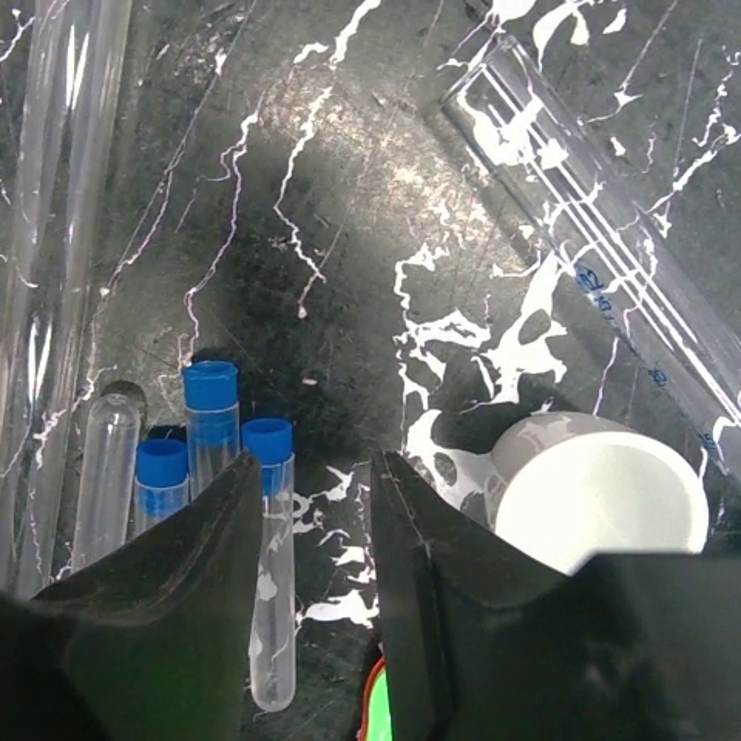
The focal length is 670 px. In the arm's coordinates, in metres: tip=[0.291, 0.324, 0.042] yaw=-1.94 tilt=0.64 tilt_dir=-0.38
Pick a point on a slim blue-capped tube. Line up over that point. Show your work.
Slim blue-capped tube: pixel (212, 374)
Spot straight below the gripper: (292, 425)
Gap right in the image ≈ -0.019 m
Gap up in the image ≈ 0.015 m
Image right, in the arm's axes = (cos(yaw), sin(yaw)) = (cos(-1.94), sin(-1.94)) = (-0.361, -0.933)
Image up, in the arm's axes = (-sin(yaw), cos(yaw)) = (0.933, -0.361)
Move = gap right · image right + gap up · image up = -0.019 · (-0.361, -0.933) + 0.015 · (0.933, -0.361) = (0.021, 0.012) m
New position = tip + move = (0.291, 0.324) + (0.021, 0.012) = (0.312, 0.336) m
Distance to move = √(0.021² + 0.012²) = 0.024 m
Lined up before moving (within 0.02 m)? 0.024 ≥ 0.02, so no
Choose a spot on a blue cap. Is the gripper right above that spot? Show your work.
Blue cap: pixel (162, 454)
Spot straight below the gripper: (292, 425)
Gap right in the image ≈ -0.031 m
Gap up in the image ≈ -0.005 m
Image right, in the arm's axes = (cos(yaw), sin(yaw)) = (cos(-1.94), sin(-1.94)) = (-0.361, -0.933)
Image up, in the arm's axes = (-sin(yaw), cos(yaw)) = (0.933, -0.361)
Move = gap right · image right + gap up · image up = -0.031 · (-0.361, -0.933) + (-0.005) · (0.933, -0.361) = (0.007, 0.031) m
New position = tip + move = (0.291, 0.324) + (0.007, 0.031) = (0.298, 0.355) m
Distance to move = √(0.007² + 0.031²) = 0.032 m
Lined up (within 0.02 m)? 0.032 ≥ 0.02, so no
